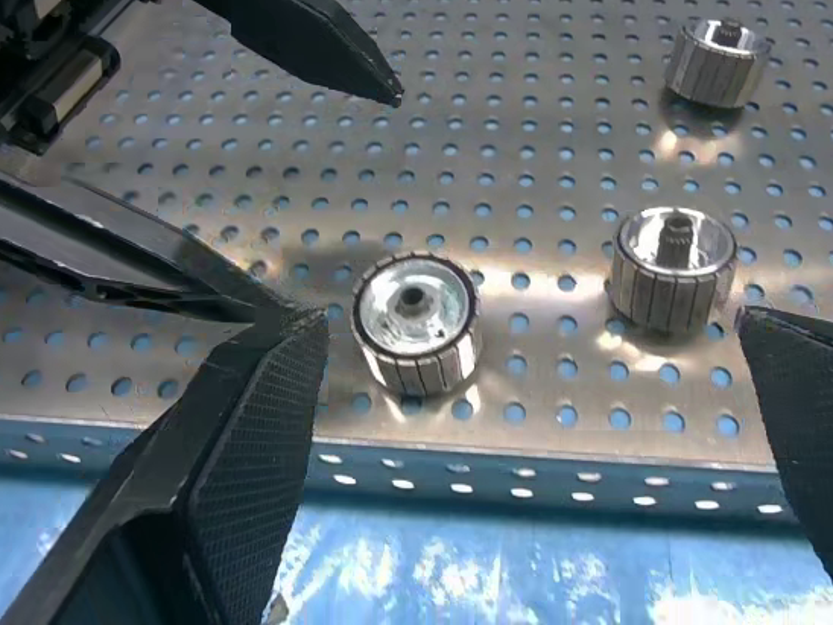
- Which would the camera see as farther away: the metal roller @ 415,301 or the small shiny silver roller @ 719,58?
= small shiny silver roller
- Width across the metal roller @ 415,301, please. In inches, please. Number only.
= 1.4
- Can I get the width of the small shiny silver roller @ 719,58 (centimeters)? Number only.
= 3.5
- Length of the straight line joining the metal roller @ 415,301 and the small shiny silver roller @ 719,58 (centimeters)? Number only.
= 15.3
